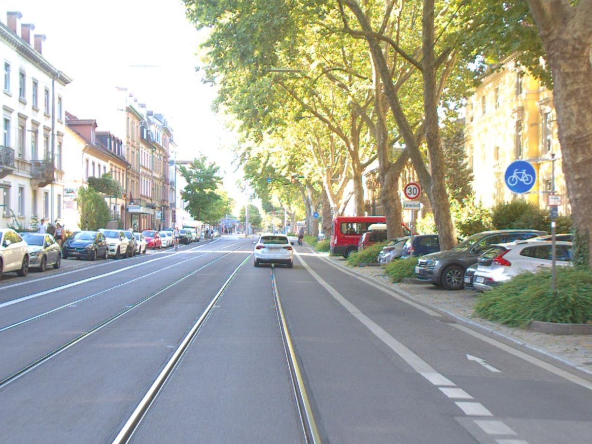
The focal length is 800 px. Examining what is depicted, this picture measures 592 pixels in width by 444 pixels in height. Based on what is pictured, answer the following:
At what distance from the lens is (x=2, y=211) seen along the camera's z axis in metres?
45.5

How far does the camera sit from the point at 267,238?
34.3 metres

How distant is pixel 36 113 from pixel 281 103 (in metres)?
17.8

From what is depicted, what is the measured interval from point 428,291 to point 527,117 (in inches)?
1187

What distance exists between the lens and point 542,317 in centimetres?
1421

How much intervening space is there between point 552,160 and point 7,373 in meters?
43.1

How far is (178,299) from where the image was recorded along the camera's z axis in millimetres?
18168

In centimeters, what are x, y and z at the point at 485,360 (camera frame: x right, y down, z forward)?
(250, 174, 1057)

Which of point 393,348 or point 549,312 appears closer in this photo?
point 393,348

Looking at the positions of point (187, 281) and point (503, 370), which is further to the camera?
point (187, 281)

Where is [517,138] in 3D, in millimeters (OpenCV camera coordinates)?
(14369, -5148, 52193)

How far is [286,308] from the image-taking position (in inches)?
634

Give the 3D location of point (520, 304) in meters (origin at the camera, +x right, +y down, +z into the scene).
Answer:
(4.19, 1.46, 14.95)

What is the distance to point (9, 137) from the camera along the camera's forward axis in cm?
4707

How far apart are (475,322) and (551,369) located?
558cm

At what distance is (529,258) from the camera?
1834 cm

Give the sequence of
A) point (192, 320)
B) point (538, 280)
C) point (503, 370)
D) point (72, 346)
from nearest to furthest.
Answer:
point (503, 370) → point (72, 346) → point (192, 320) → point (538, 280)

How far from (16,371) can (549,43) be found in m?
11.6

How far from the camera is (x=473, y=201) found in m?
53.0

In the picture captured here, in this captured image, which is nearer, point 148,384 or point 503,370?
point 148,384

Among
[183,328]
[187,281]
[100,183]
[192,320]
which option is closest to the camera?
[183,328]

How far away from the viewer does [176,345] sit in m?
10.8

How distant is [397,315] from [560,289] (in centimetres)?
339
